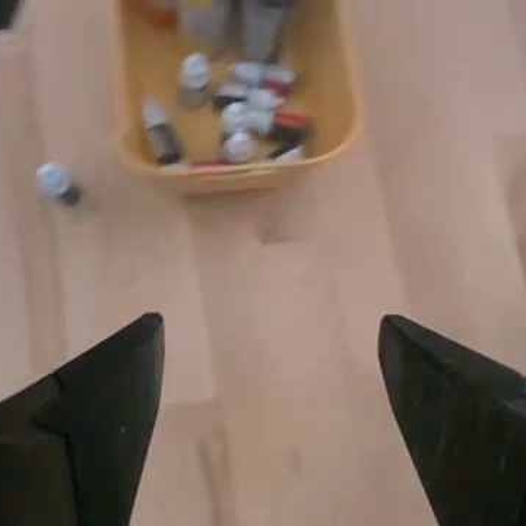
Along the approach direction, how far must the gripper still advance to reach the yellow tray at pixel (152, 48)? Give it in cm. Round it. 29 cm forward.
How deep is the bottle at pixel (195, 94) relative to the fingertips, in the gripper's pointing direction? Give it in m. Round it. I'd say 0.26 m.
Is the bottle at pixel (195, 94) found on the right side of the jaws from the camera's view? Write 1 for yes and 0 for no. 0
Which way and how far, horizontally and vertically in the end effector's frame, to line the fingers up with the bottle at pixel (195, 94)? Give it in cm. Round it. It's 4 cm to the left and 5 cm up.
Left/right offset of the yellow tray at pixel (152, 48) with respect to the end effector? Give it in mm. About 73 mm to the left, I think.
